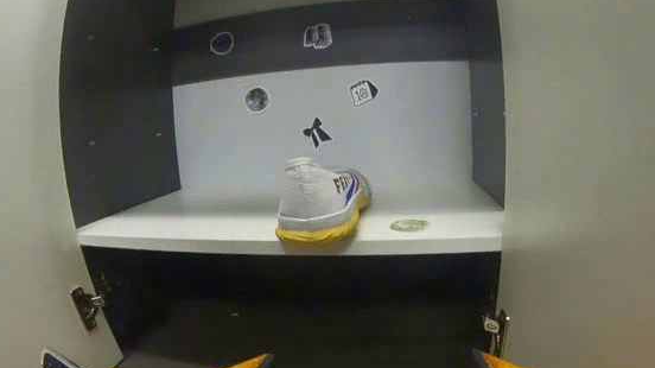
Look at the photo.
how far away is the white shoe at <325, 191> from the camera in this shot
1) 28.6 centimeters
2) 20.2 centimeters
1
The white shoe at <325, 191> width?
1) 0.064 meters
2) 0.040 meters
1
